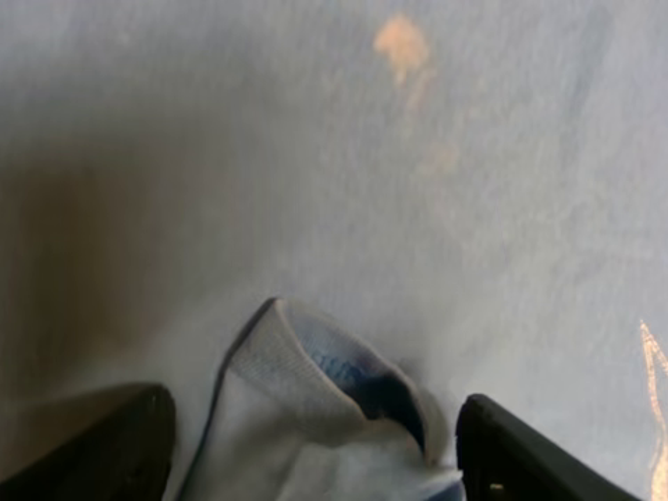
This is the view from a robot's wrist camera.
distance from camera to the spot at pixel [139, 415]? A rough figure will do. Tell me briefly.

0.08 m, roughly.

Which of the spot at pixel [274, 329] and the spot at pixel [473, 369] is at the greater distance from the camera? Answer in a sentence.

The spot at pixel [473, 369] is further.

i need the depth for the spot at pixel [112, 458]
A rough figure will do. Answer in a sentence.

It's 0.07 m away.

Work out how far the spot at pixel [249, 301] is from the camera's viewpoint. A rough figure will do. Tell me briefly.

0.10 m or so.

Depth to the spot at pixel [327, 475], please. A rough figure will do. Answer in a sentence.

The depth is 0.10 m.

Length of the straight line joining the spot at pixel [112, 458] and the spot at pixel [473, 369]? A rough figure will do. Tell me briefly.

roughly 0.09 m

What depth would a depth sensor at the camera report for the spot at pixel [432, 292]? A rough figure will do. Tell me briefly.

About 0.12 m.

